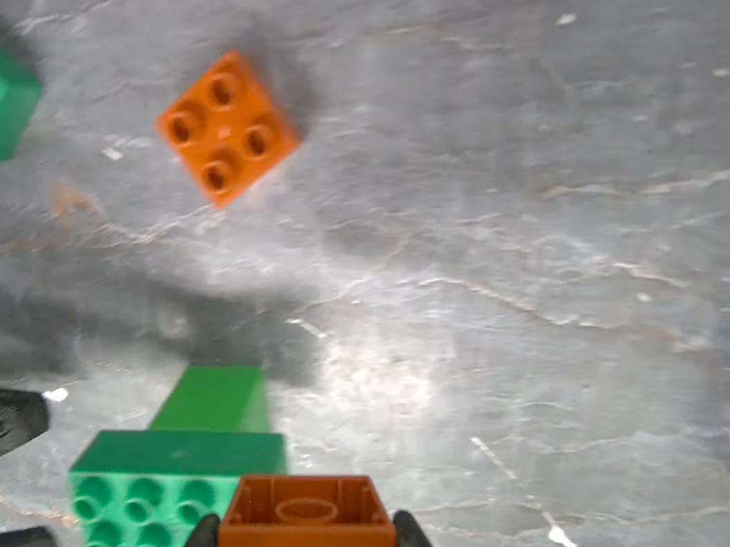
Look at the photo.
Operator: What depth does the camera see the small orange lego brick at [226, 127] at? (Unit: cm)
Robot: 13.7 centimetres
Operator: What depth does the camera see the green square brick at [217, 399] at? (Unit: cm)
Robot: 16.5 centimetres
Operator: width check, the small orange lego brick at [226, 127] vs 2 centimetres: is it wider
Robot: Yep
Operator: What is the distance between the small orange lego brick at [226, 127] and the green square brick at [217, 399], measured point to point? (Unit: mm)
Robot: 88 millimetres
